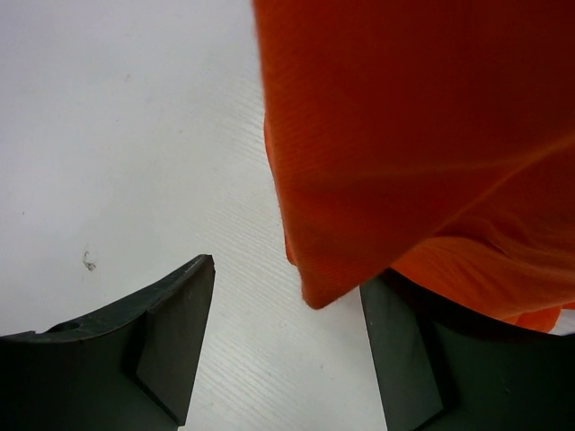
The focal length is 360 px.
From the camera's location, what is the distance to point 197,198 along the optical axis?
274mm

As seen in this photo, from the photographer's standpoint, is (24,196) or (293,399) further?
(24,196)

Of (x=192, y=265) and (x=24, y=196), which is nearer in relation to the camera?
(x=192, y=265)

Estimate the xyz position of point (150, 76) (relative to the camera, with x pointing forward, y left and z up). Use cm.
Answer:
(30.1, 11.5, 11.8)

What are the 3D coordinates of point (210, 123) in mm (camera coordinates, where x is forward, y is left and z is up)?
(283, 59, 73)

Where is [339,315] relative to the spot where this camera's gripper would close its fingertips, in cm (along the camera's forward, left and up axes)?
(9.2, -3.7, -4.9)

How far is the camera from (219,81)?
0.29 m

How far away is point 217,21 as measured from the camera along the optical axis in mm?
298

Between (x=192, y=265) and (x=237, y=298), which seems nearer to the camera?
(x=192, y=265)

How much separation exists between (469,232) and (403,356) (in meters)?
0.06

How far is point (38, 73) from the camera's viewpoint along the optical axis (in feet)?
1.06

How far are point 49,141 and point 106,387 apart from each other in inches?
12.38

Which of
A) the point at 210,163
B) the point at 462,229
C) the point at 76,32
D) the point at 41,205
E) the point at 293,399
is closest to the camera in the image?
the point at 462,229

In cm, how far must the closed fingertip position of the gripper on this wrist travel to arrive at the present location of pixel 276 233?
11.0

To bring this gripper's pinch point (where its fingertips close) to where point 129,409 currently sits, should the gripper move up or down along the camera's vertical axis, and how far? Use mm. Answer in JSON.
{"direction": "down", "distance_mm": 21}

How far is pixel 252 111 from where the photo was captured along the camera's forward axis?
10.94 inches

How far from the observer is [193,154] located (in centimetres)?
28.1

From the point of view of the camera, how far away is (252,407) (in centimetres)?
24.1

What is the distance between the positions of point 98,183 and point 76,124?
0.06m

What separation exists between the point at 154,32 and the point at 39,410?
0.33 m

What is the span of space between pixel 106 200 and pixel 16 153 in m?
0.11

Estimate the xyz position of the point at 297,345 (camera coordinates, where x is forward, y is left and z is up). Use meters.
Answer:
(0.243, -0.009, -0.090)

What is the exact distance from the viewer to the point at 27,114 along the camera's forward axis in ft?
1.04

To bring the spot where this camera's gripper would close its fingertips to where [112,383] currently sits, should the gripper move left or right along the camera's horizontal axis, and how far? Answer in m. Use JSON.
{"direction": "left", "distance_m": 0.033}

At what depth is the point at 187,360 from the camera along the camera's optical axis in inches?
4.48

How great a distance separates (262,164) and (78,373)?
0.731 ft

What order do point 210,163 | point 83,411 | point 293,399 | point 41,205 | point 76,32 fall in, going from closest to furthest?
point 83,411
point 293,399
point 210,163
point 41,205
point 76,32
